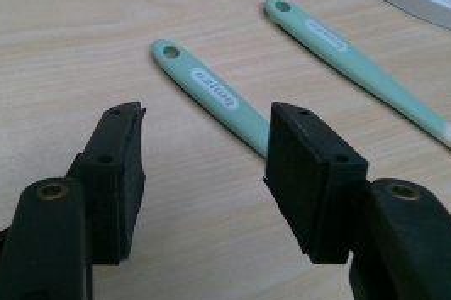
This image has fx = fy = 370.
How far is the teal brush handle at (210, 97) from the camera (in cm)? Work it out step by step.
Real size ≈ 1.4 cm
Opposite edges: (203, 106), (225, 81)
Size in the image = √((225 − 203)² + (106 − 81)²) = 33 px
Distance from the camera = focal length × real size ÷ size in the image = 370 × 1.4 ÷ 33 = 15.7 cm
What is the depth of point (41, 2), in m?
0.163
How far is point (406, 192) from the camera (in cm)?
7.5
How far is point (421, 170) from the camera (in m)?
0.169
